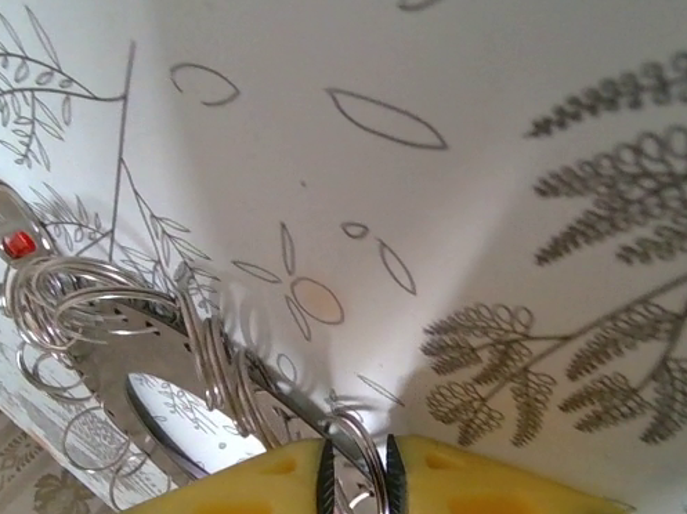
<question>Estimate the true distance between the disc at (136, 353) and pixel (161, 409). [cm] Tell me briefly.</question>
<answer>Approximately 4.7 cm.</answer>
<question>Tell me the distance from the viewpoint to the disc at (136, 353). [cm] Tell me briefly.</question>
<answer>It's 13.5 cm away.</answer>
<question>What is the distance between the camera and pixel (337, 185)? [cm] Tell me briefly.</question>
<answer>I'd say 6.2 cm.</answer>
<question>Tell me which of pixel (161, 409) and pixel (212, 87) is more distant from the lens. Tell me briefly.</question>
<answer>Pixel (161, 409), it's more distant.</answer>
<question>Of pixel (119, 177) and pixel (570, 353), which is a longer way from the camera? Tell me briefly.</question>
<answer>Pixel (119, 177) is more distant.</answer>
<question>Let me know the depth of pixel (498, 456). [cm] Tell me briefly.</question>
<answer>Depth: 7.9 cm.</answer>
